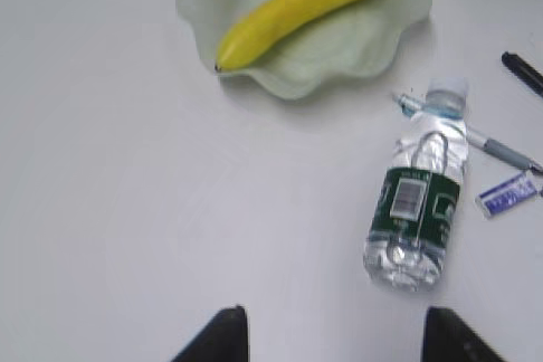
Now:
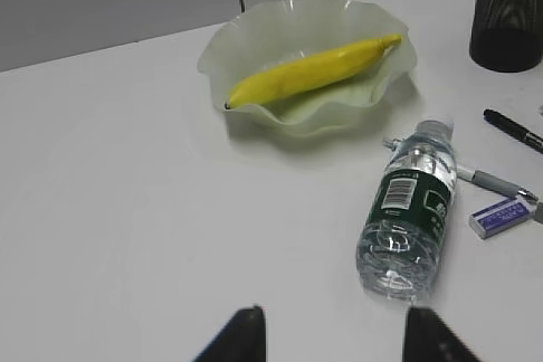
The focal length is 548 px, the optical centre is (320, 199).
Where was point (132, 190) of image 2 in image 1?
[130, 158]
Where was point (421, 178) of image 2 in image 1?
[431, 180]
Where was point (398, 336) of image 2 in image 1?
[402, 329]
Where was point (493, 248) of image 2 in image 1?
[498, 227]
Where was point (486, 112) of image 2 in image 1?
[505, 56]
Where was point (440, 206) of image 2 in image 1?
[449, 208]
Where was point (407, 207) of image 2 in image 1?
[416, 218]
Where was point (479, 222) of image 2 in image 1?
[486, 205]
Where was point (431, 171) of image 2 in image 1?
[442, 168]
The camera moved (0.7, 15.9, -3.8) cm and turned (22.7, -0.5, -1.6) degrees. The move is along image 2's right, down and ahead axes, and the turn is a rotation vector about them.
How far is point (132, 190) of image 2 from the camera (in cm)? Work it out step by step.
Match in image 1: (130, 158)
Lens distortion: small
Without the rotation = (130, 158) rotated by (-22.7, 0.5, 1.6) degrees = (124, 376)
Disparity in y = 376 - 190 = 186 px
Pixels from centre = 376 - 199 = 177 px
Depth = (focal length * move down - pixels from centre * move ahead) / disparity = (548 * 15.9 - 177 * (-3.8)) / 186 = (8713.2 - (-672.6)) / 186 = 9385.8 / 186 = 50.5 cm
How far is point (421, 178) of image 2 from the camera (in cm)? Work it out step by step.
Match in image 1: (431, 180)
Lens distortion: small
Without the rotation = (431, 180) rotated by (-22.7, 0.5, 1.6) degrees = (441, 410)
Disparity in y = 410 - 178 = 232 px
Pixels from centre = 410 - 199 = 211 px
Depth = (focal length * move down - pixels from centre * move ahead) / disparity = (548 * 15.9 - 211 * (-3.8)) / 232 = (8713.2 - (-801.8)) / 232 = 9515 / 232 = 41.0 cm
